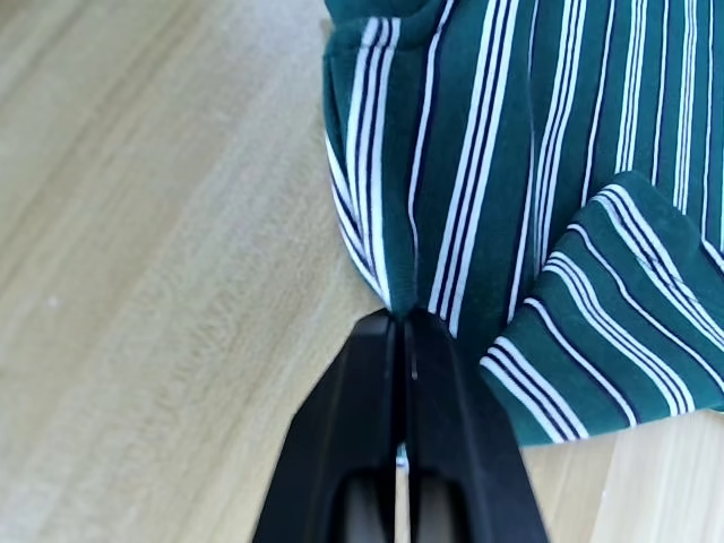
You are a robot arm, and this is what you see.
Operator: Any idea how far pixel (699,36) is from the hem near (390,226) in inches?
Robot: 8.5 inches
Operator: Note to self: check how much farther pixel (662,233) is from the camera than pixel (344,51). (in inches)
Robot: 1.5 inches
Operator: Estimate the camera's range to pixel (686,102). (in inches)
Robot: 6.5 inches
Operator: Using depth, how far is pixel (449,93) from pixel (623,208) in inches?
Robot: 3.2 inches
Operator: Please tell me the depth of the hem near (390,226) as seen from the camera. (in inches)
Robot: 3.9 inches
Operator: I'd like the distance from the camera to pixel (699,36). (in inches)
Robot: 6.8 inches
